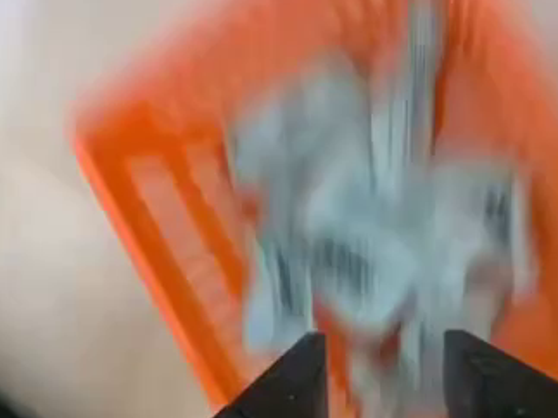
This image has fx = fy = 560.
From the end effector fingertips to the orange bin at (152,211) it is 0.088 m.
